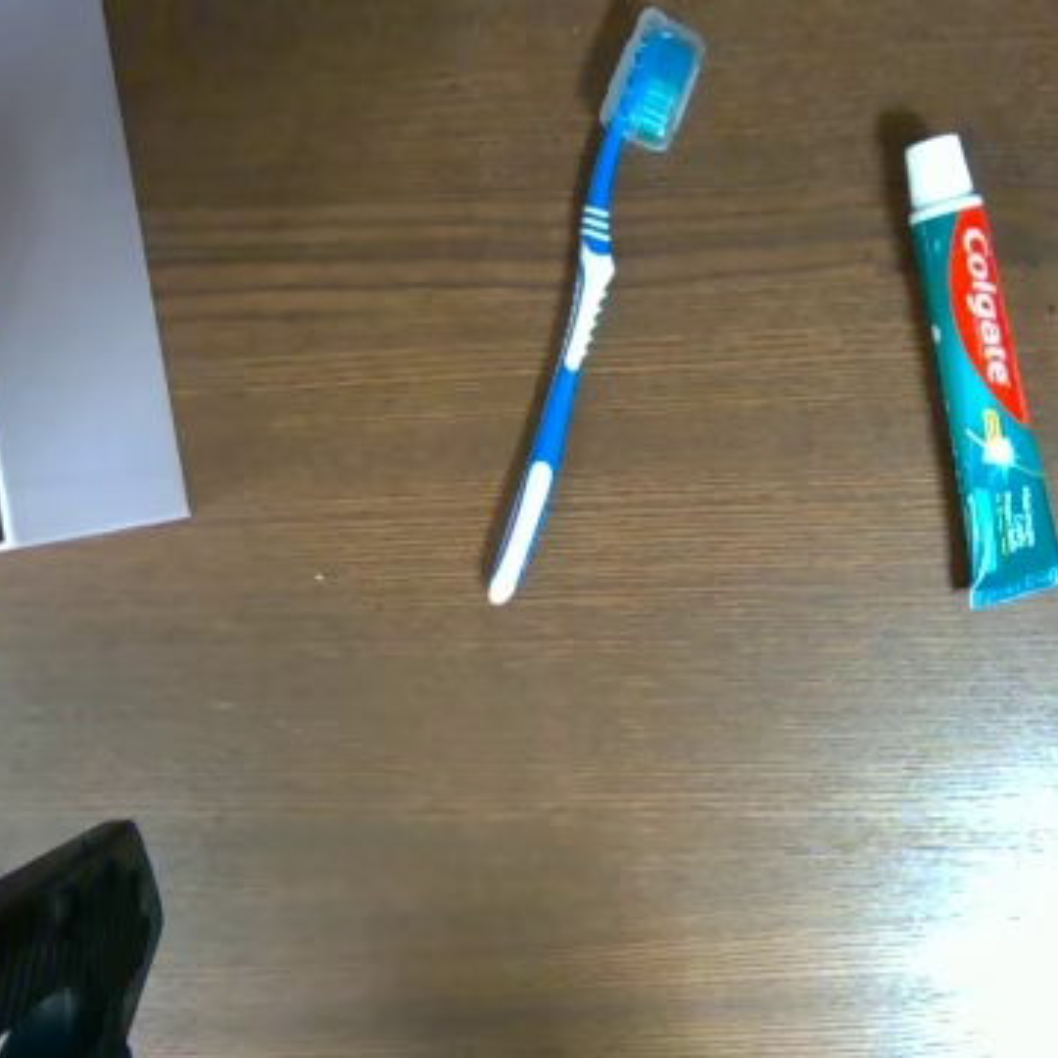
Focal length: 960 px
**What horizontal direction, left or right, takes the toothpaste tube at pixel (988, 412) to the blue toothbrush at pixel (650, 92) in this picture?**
Left

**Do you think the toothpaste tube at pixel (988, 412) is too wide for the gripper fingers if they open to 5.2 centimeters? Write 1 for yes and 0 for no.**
0

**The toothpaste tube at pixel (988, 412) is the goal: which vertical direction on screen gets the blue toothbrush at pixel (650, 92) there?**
Down

